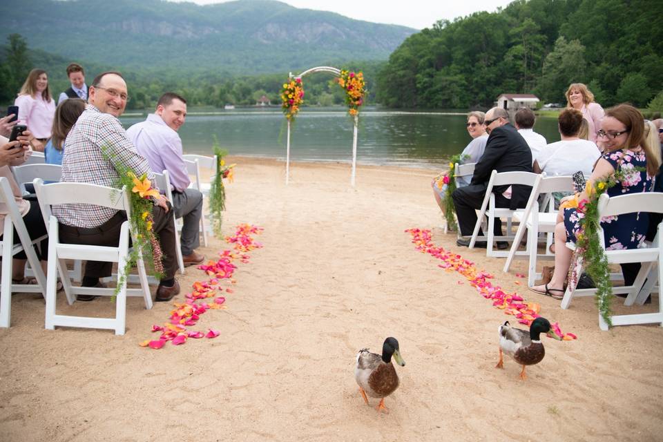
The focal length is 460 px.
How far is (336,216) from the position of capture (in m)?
8.20

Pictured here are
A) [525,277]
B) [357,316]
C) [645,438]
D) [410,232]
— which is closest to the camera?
[645,438]

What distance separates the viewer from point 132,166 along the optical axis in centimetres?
362

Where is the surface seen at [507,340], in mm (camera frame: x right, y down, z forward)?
(1228, 829, 3199)

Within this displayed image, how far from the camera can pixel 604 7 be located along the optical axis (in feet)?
231

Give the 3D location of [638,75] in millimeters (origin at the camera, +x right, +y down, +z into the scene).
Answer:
(37492, -17755, 56125)

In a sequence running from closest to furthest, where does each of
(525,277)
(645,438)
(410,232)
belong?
(645,438) → (525,277) → (410,232)

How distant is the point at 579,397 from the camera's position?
2.98 meters

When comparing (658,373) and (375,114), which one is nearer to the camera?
(658,373)

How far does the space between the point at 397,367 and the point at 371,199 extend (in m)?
7.10

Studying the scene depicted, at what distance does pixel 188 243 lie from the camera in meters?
5.30

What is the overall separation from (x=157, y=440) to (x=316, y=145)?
93.7 ft

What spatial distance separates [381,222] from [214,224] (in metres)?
2.86

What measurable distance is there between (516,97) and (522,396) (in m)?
76.4

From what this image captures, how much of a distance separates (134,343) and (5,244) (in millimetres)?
1254

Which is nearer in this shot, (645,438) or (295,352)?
(645,438)

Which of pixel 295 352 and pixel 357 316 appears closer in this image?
pixel 295 352

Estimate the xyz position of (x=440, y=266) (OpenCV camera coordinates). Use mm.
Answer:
(1295, 547, 5473)

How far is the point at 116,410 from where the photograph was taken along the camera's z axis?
2.74 metres

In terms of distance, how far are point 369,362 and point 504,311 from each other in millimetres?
1989

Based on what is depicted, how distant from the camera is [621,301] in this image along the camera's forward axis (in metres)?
4.51

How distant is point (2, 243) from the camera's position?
3539 mm

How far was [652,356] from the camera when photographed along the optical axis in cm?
345
